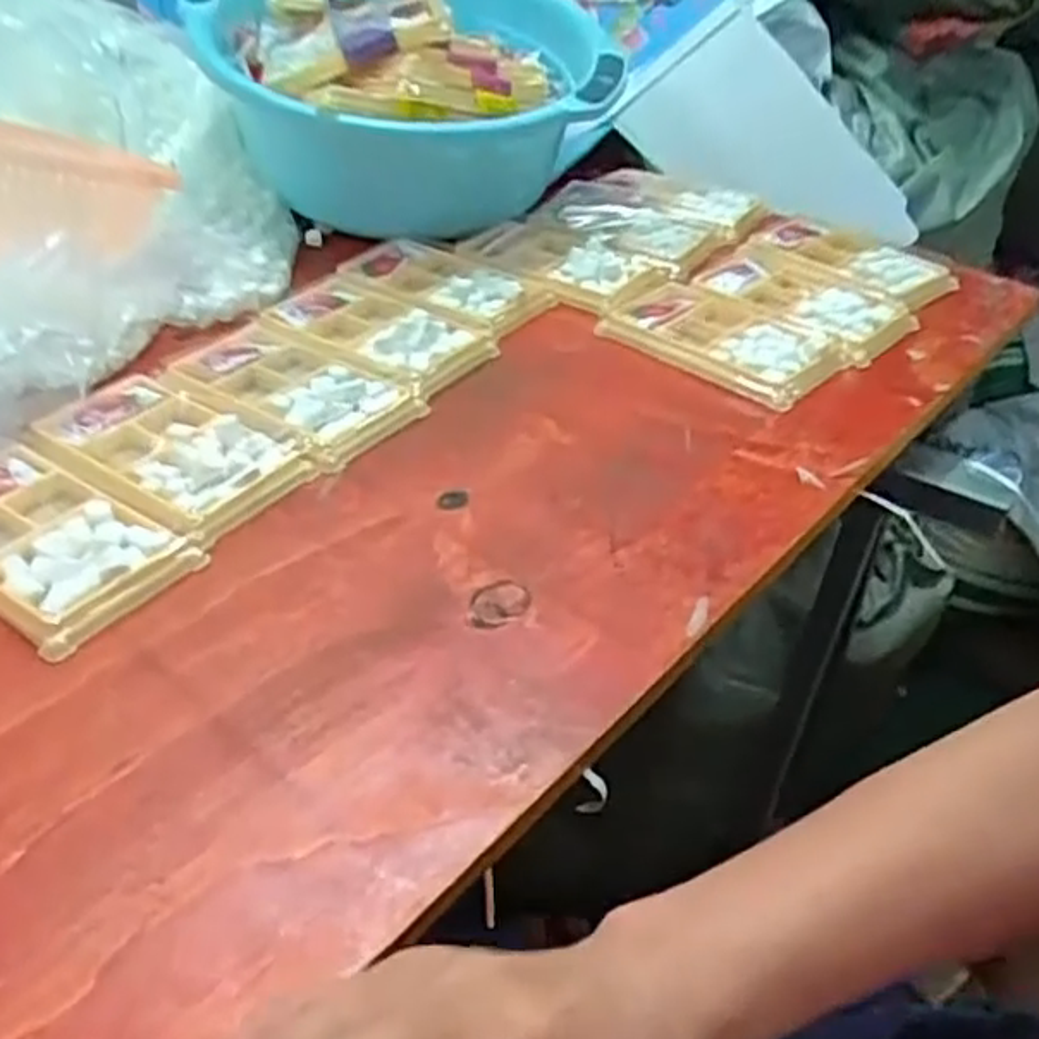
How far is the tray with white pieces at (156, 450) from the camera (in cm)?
49.4
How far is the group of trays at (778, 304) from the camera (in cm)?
65.7
